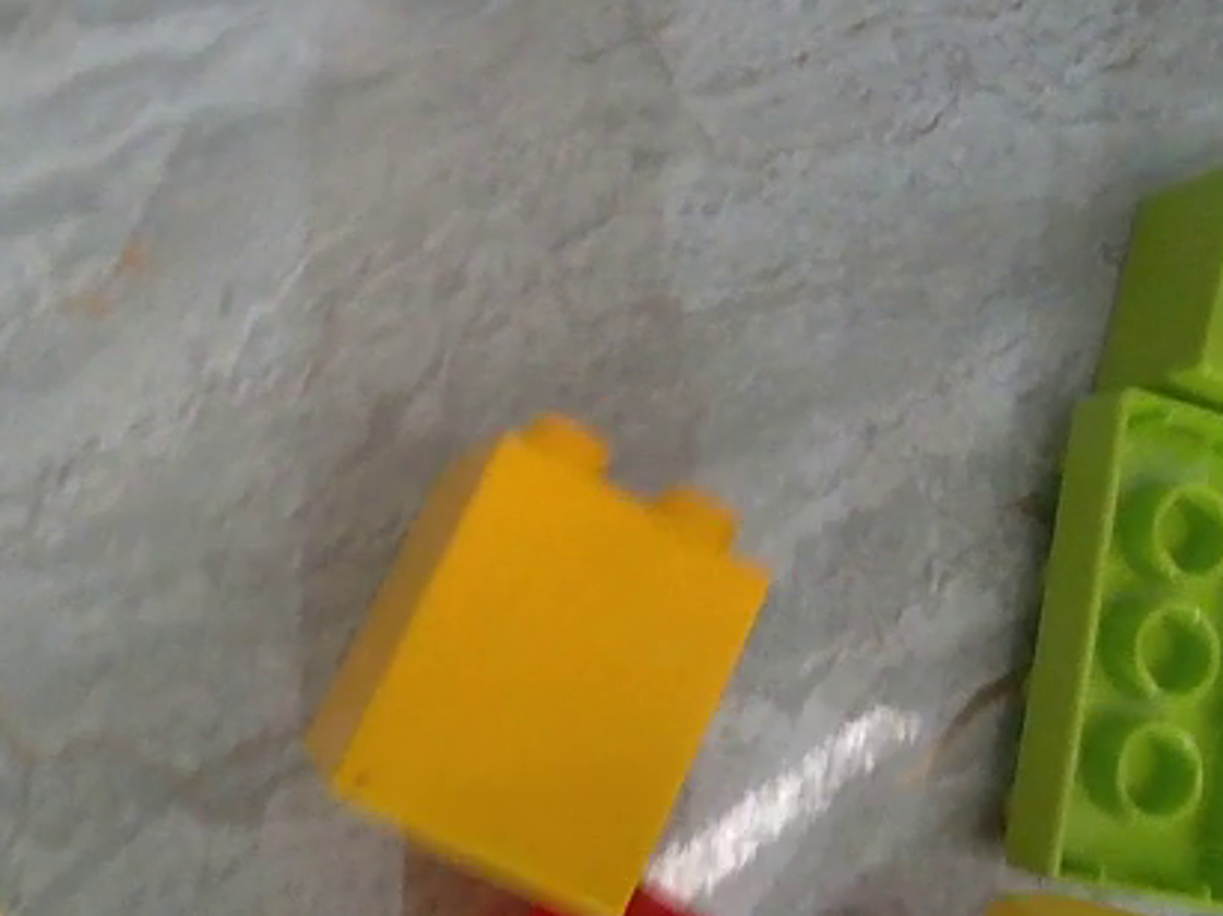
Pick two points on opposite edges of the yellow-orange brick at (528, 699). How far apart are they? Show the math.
Actual span ≈ 3.9 cm
Edges: (447, 859), (632, 496)
Apparent span = √((632 − 447)² + (859 − 496)²) = 407 px
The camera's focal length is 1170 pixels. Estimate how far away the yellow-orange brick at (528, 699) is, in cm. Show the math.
Distance from the camera = focal length × actual span / apparent span = 1170 × 3.9 / 407 = 11.2 cm
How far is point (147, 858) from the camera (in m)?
0.13
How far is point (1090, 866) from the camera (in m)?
0.15
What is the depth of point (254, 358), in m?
0.14
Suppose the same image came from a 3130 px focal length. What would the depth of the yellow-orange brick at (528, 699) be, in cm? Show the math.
Distance from the camera = focal length × actual span / apparent span = 3130 × 3.9 / 407 = 30.0 cm
